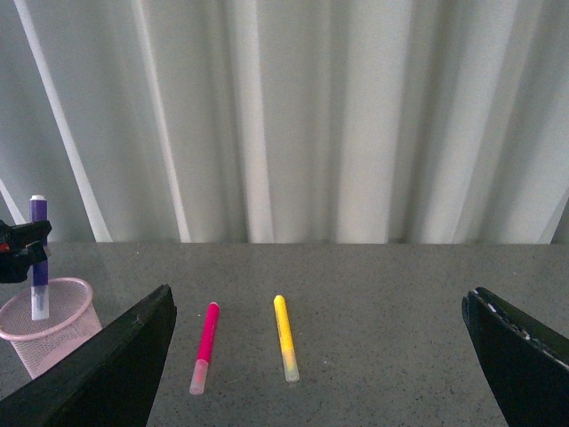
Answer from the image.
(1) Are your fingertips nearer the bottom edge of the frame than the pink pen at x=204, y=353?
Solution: no
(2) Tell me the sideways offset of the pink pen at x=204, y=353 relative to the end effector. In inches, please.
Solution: left 4.1 in
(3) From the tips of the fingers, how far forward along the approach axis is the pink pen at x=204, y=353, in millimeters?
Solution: 207 mm
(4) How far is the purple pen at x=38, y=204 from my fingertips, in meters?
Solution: 0.368 m
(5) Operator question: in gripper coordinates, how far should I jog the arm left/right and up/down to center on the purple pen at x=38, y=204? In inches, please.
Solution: left 10.3 in and down 3.9 in
